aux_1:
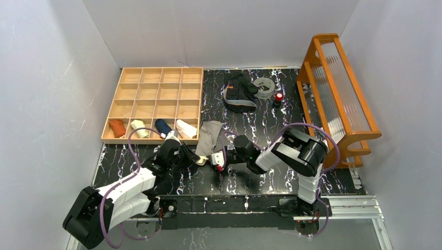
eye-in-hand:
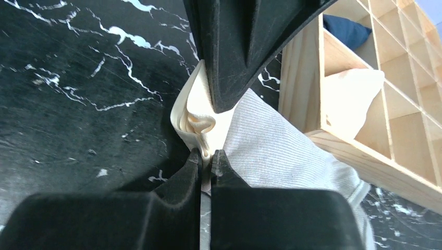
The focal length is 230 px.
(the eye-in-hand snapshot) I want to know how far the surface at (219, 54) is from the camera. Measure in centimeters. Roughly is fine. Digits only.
11

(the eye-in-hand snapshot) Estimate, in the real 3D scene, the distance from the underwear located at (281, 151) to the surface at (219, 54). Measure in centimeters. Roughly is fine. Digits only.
9

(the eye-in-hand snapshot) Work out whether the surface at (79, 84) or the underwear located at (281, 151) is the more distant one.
underwear located at (281, 151)

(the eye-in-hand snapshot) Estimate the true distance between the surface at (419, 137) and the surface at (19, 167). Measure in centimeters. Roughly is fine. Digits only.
41

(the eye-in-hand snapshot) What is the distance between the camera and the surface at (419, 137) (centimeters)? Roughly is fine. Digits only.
30

